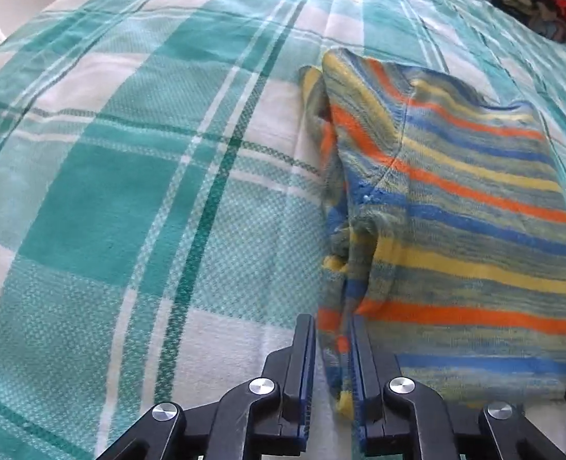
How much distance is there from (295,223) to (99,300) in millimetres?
100

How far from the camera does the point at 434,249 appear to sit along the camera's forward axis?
0.14 meters

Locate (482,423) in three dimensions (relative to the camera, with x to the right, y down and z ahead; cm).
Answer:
(4.6, 4.7, 5.5)

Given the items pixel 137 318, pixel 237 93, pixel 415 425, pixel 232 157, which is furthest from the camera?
pixel 237 93

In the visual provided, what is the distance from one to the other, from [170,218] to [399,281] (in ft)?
0.37

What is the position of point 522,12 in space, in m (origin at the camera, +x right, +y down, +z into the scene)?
(1.540, -1.543, 1.324)

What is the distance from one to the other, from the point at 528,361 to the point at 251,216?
16.6 cm

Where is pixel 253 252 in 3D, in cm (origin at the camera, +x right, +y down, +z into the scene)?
(-1.4, 1.0, 14.6)

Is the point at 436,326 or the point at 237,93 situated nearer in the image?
the point at 436,326

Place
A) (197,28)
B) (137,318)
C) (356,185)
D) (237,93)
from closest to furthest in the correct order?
(137,318) → (356,185) → (237,93) → (197,28)

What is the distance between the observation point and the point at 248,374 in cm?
11.4

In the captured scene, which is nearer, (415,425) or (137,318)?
(415,425)

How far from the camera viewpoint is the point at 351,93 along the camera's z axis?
0.20 metres

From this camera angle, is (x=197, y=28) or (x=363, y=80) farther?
(x=197, y=28)

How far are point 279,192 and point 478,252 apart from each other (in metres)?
0.11

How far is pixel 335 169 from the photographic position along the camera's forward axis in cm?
17.0

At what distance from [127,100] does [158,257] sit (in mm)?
119

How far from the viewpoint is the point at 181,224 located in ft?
0.48

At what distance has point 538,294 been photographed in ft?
0.46

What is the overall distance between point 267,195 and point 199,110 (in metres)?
0.08

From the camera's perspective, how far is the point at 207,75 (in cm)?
20.8

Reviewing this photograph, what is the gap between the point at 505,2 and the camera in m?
1.31

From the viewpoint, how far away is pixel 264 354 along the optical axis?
12.0cm
